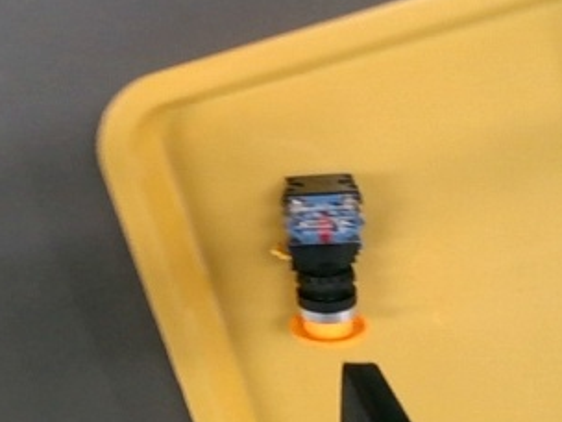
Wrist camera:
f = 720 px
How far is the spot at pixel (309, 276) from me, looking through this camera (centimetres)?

35.0

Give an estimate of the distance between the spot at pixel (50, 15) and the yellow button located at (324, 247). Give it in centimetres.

17.2

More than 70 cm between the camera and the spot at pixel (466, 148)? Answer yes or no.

no

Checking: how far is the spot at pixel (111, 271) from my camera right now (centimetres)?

38.3

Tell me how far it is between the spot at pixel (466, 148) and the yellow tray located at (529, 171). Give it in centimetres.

3.2

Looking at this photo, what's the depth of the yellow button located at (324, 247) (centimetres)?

34.2

